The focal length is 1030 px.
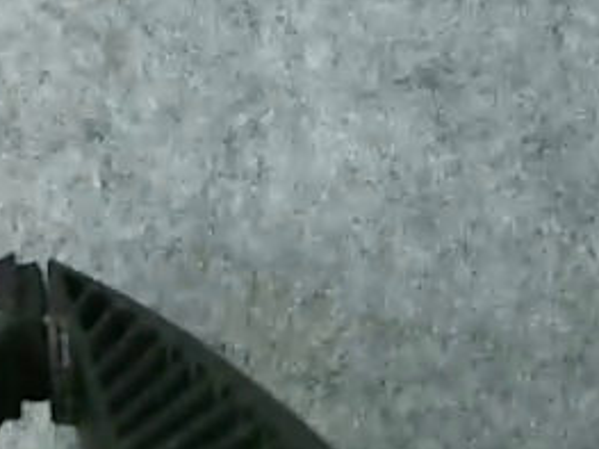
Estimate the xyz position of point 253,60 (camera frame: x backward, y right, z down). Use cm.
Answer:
(-17.2, -0.7, -2.7)

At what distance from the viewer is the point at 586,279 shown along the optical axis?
180mm

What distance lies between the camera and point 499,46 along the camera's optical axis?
185 millimetres

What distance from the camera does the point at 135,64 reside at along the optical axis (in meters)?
0.166

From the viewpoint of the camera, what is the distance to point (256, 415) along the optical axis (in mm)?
102

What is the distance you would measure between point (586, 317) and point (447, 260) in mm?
24

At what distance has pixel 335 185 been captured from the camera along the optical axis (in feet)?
0.562

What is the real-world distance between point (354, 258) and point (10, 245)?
0.054 metres

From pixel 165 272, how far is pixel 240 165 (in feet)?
0.071

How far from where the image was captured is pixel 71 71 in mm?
163

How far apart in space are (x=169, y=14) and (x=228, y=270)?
1.72 inches

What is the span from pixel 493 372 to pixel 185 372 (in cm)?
7.6

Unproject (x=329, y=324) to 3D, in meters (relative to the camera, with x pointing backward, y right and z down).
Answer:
(-0.166, 0.004, 0.015)

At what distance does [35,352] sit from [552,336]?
0.091 meters

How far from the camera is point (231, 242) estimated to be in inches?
6.47

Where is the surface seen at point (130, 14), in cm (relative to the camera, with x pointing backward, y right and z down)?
(-16.8, -2.7, -3.5)

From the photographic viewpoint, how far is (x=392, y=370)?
0.548 feet

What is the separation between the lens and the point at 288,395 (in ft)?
0.530

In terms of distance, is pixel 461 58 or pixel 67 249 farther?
pixel 461 58
